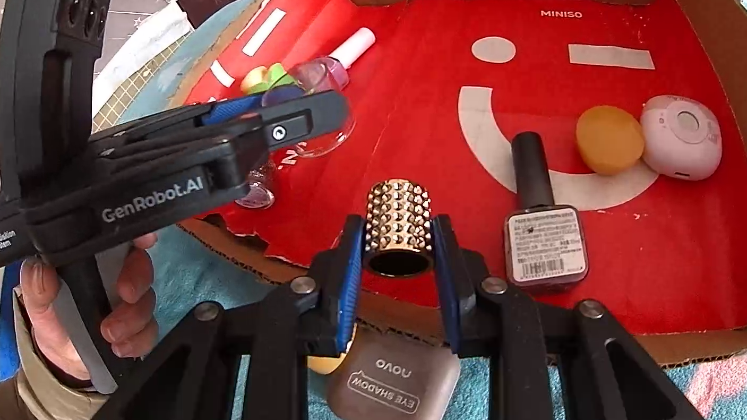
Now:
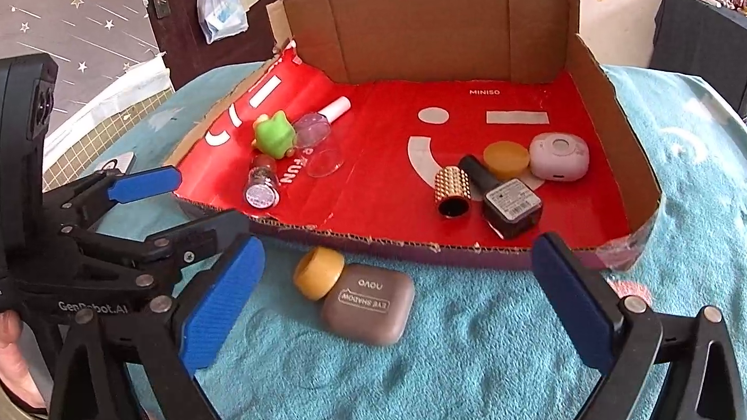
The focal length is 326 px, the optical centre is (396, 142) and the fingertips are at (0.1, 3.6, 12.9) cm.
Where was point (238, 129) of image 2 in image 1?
[227, 91]
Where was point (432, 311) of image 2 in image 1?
[482, 395]
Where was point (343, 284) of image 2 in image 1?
[355, 360]
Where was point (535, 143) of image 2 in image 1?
[650, 114]
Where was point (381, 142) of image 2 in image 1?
[419, 94]
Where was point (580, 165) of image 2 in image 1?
[712, 158]
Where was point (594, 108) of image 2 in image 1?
[723, 59]
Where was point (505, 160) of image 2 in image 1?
[609, 142]
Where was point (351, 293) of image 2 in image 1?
[366, 378]
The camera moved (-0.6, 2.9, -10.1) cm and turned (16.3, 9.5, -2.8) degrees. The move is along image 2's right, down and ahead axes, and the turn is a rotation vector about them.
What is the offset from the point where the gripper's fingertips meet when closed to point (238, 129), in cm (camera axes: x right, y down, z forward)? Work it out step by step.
Same point in image 1: (227, 91)
Lens distortion: noticeable, but triangulation still works here
Without the rotation = (227, 91) rotated by (-16.3, -9.5, 2.8) degrees = (154, 174)
Shift in x = 154 - 238 = -84 px
Pixels from centre = 154 - 396 = -242 px
Depth = (focal length * move right - pixels from centre * move ahead) / shift = (326 * (-0.6) - (-242) * (-10.1)) / (-84) = (-195.6 - 2444.2) / (-84) = -2639.8 / (-84) = 31.4 cm
Right of the camera: about -16.7 cm
Down from the camera: about -1.3 cm
From the fingertips = (right, down, depth) - fingertips = (-16.7, -1.3, 31.4) - (0.1, 3.6, 12.9) = (-16.8, -4.9, 18.5) cm
If I closed now, would that point be between the fingertips? no
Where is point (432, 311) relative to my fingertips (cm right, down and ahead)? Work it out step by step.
Same point in image 1: (482, 395)
Lens distortion: too large to triangulate
Estimated depth: about 17.3 cm
Right of the camera: about 2.1 cm
Down from the camera: about 10.0 cm
From the fingertips = (right, down, depth) - fingertips = (2.1, 10.0, 17.3) - (0.1, 3.6, 12.9) = (2.0, 6.4, 4.4) cm
If I closed now, would that point be between the fingertips? no
